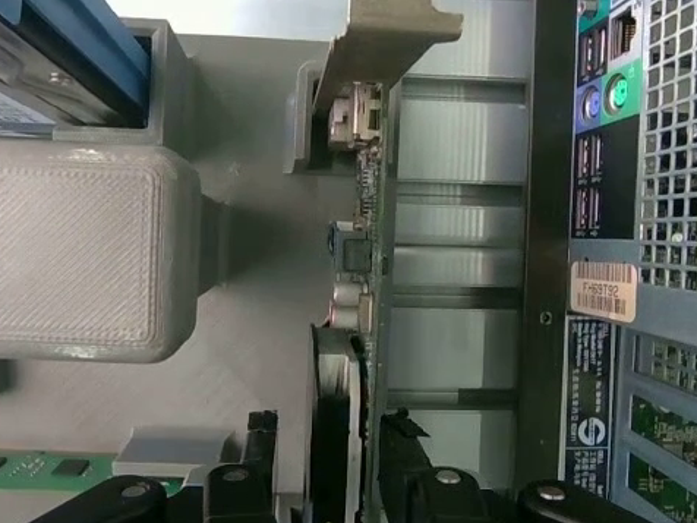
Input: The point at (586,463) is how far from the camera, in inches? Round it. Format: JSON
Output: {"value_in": 9}
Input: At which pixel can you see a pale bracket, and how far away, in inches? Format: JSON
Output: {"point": [387, 18], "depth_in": 4}
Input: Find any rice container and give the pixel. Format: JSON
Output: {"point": null}
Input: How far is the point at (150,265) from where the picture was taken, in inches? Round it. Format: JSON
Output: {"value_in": 3}
